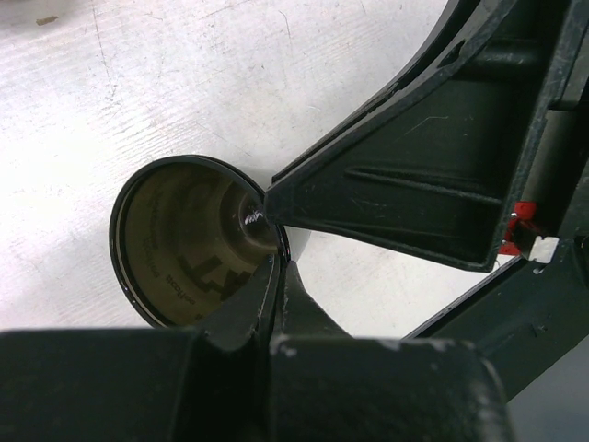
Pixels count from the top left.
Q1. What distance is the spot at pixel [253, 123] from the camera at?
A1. About 0.27 metres.

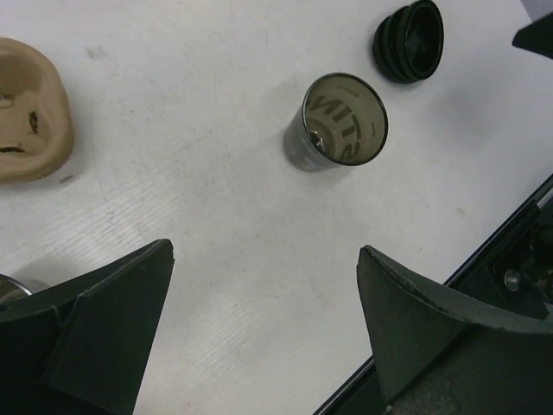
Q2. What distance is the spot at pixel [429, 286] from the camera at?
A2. About 0.09 metres.

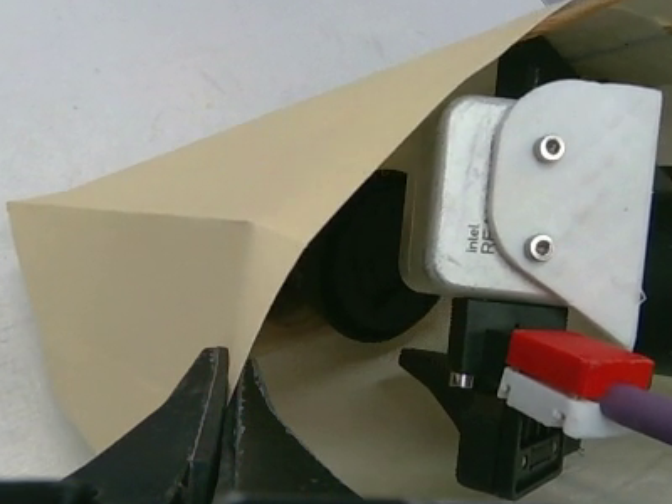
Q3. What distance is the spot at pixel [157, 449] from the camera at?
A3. About 0.09 metres.

